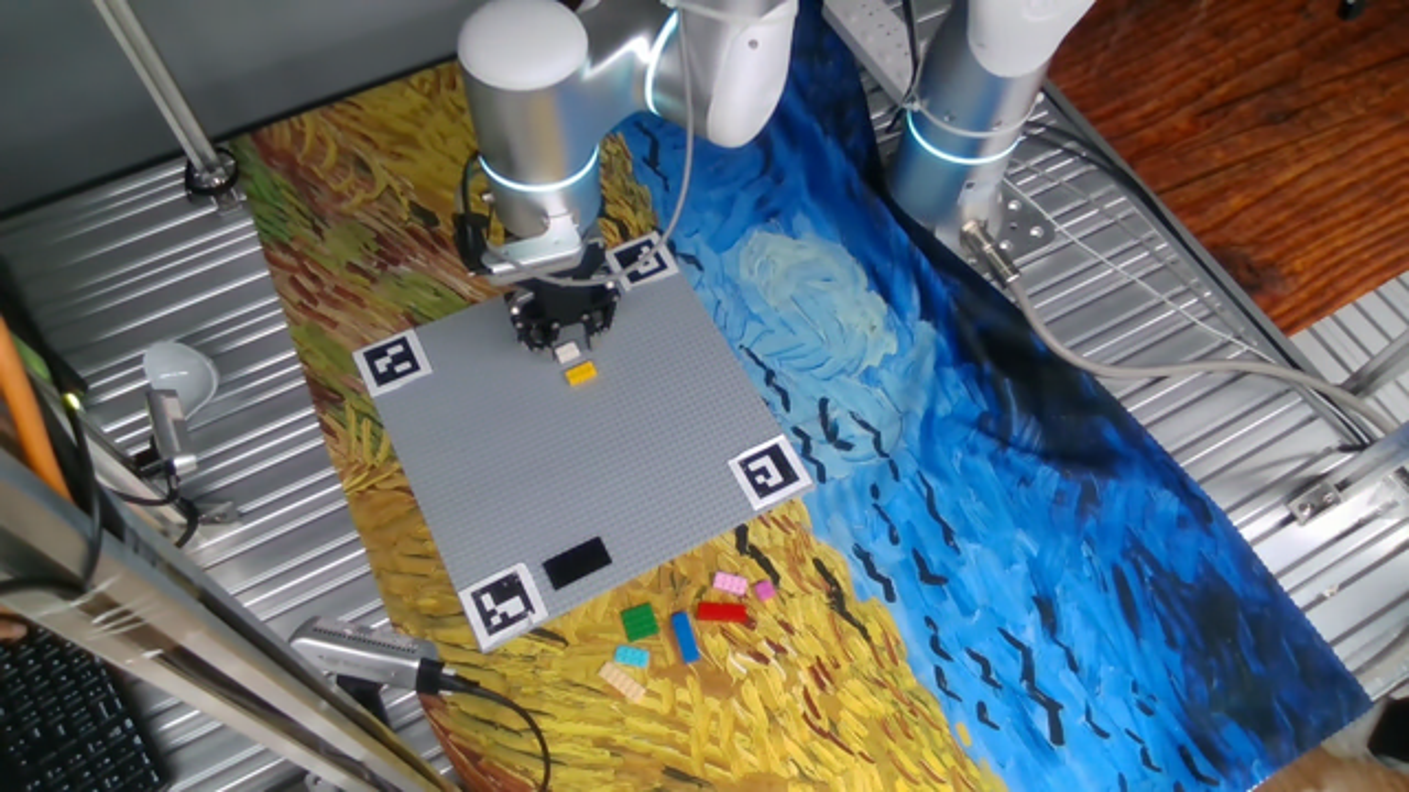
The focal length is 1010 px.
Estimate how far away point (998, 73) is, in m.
0.973
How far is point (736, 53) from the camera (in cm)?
77.5
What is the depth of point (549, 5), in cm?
72.7
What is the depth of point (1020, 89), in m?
0.996
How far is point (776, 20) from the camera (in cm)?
76.9
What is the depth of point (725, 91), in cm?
78.9
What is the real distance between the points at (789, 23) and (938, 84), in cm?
29.3
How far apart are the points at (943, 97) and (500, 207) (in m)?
0.465
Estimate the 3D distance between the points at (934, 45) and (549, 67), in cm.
45.9
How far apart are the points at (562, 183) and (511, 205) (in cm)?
5.6
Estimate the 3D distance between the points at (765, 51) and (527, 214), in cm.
24.3
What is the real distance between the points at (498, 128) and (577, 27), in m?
0.102
